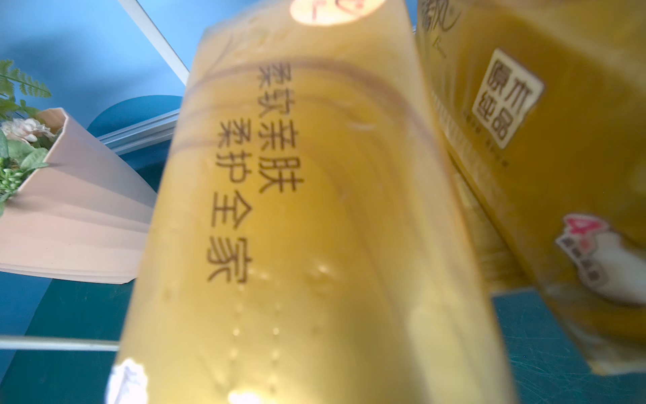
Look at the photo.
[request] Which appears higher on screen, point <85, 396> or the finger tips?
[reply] The finger tips.
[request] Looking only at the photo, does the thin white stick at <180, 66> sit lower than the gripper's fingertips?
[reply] No.
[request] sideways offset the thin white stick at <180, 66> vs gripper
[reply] 115 mm to the left.
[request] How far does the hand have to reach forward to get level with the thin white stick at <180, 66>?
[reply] 155 mm.
